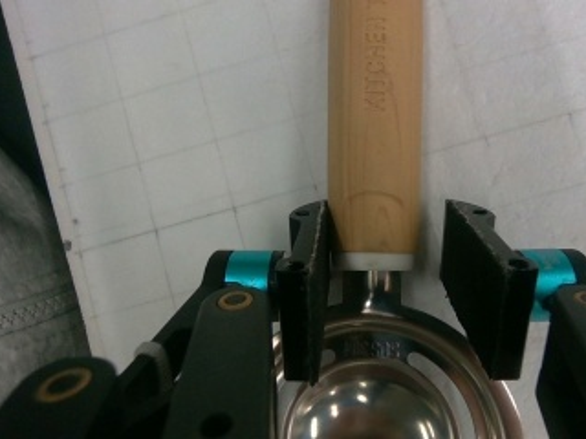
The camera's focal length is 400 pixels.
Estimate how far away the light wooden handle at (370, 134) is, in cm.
9.2
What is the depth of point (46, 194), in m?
0.183
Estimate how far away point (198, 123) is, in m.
0.112
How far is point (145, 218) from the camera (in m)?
0.112
